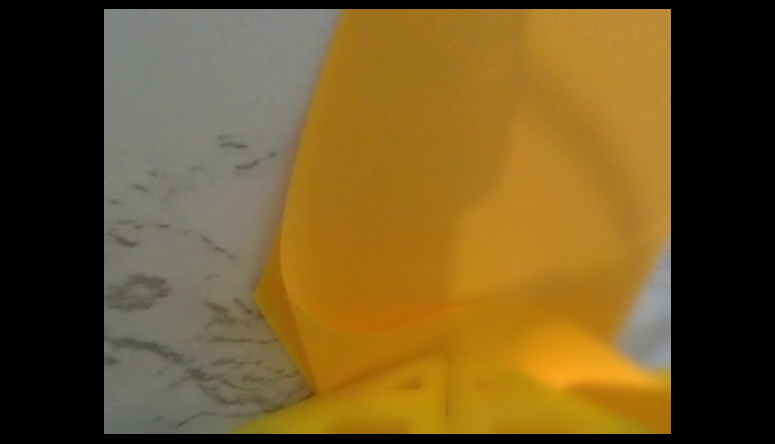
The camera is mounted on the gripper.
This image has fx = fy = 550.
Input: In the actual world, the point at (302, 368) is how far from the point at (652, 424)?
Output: 3 inches
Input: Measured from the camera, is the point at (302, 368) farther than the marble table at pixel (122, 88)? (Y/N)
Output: Y
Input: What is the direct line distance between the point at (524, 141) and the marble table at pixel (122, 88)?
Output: 2 inches
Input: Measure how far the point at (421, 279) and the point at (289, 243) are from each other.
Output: 1 inch
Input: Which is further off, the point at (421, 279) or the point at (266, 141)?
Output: The point at (421, 279)
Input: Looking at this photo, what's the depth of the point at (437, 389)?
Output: 3 inches
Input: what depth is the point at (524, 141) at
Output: 3 inches
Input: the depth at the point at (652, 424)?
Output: 4 inches
